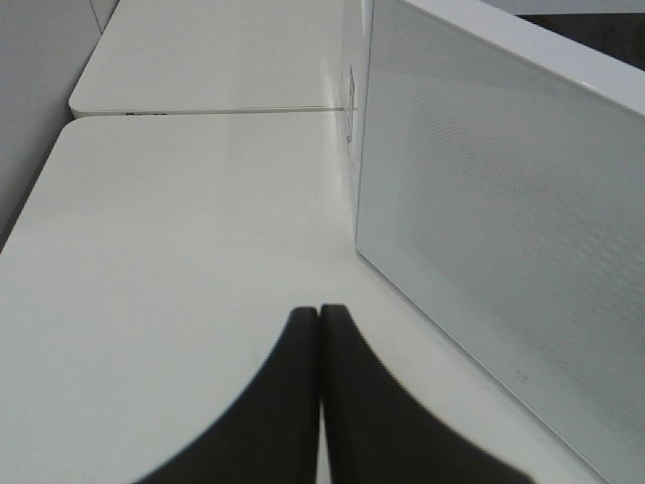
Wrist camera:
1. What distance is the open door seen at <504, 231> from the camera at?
11.9 inches
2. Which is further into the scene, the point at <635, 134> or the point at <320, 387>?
the point at <635, 134>
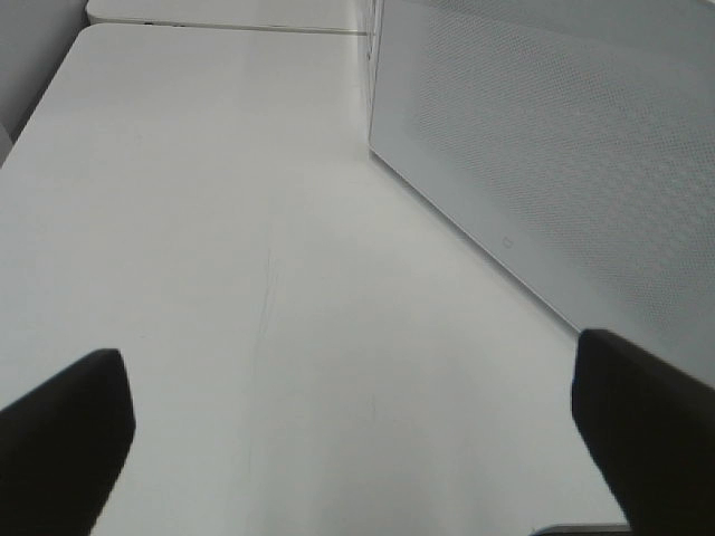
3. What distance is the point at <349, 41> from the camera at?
27.0 inches
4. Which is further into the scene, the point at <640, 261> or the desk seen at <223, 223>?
the desk seen at <223, 223>
